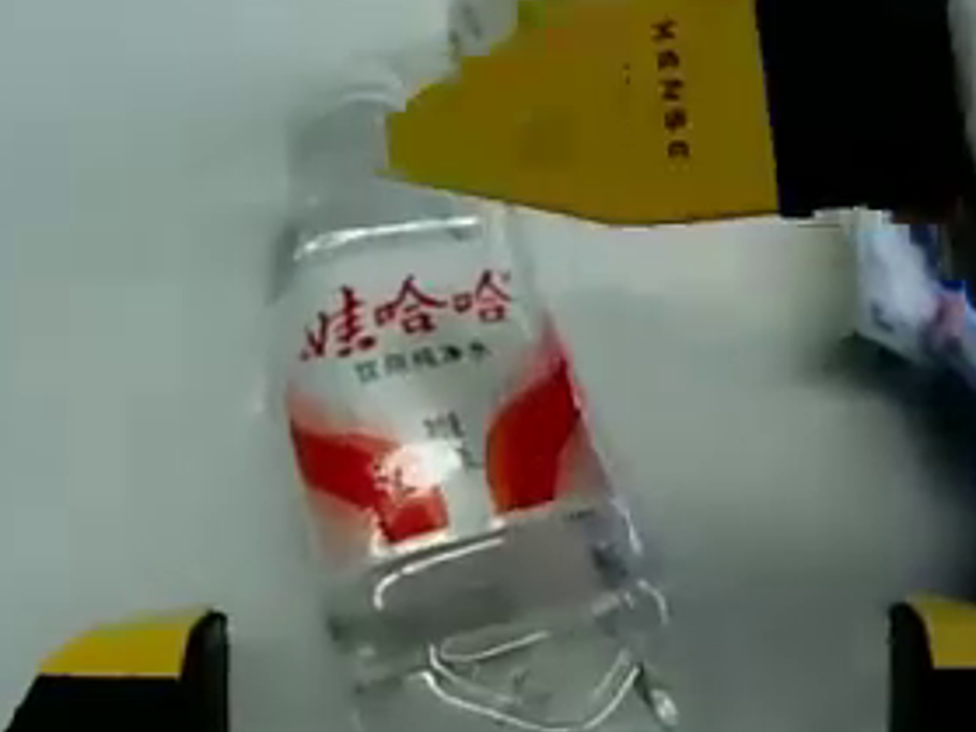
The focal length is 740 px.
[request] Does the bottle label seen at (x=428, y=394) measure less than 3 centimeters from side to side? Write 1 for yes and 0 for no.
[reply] 0
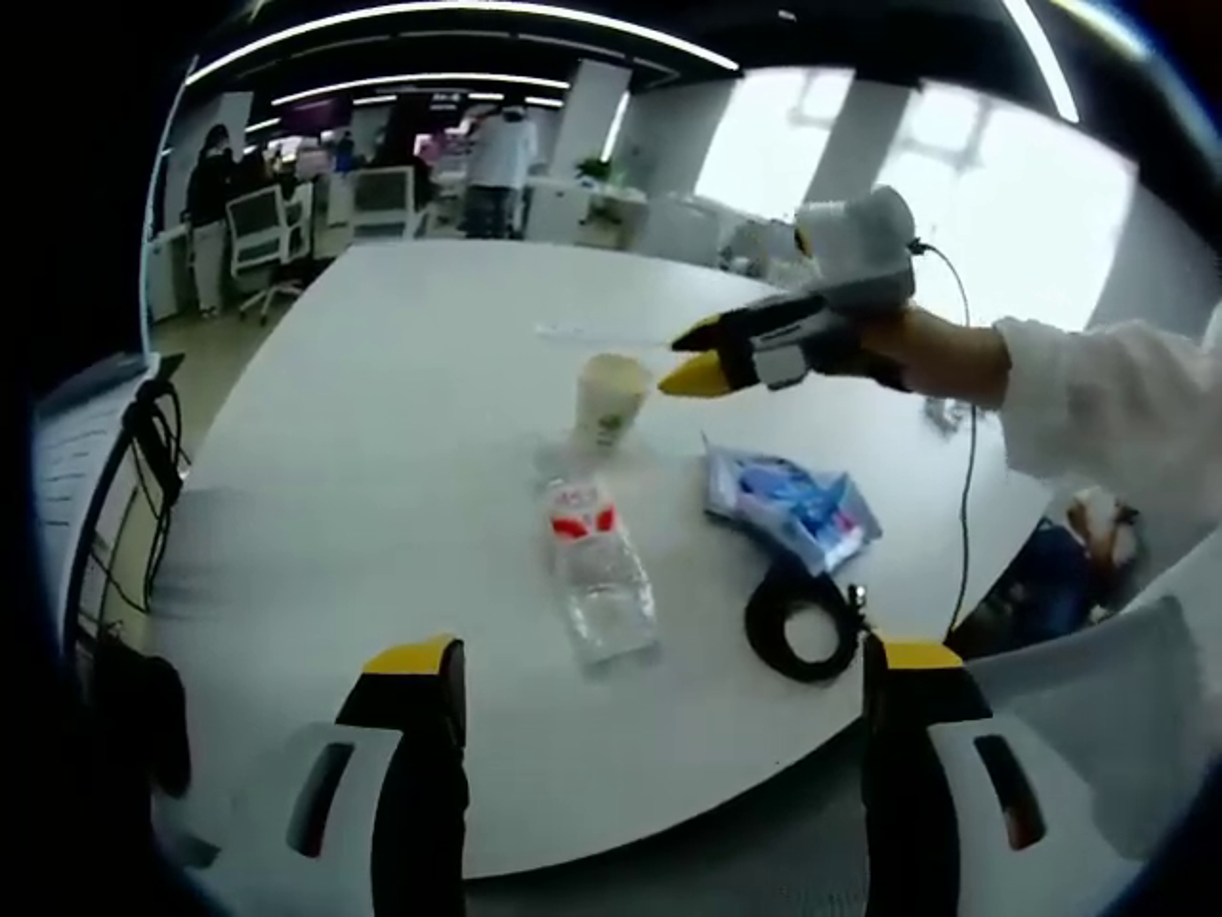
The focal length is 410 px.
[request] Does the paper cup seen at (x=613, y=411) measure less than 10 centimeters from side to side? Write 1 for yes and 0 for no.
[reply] 1
